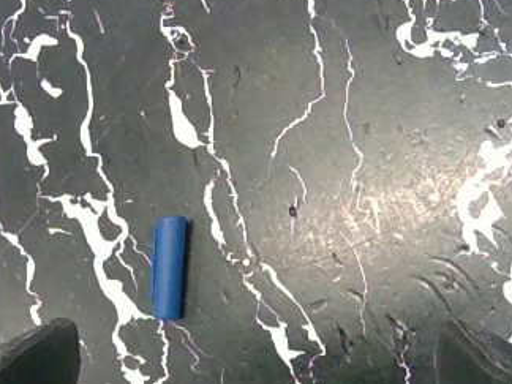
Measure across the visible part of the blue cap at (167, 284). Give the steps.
Actual size ≈ 4.2 cm
Endpoints: (165, 321), (173, 217)
Size in pixels = sqrt((173 - 165)^2 + (321 - 217)^2) = 104 px
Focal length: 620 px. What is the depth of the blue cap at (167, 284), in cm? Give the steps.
Distance = focal length * actual size / size in pixels = 620 * 4.2 / 104 = 25.0 cm
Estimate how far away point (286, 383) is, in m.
0.249
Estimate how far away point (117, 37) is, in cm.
26.8
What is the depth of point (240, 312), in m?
0.254
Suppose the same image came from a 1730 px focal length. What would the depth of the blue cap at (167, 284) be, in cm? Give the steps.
Distance = focal length * actual size / size in pixels = 1730 * 4.2 / 104 = 69.9 cm
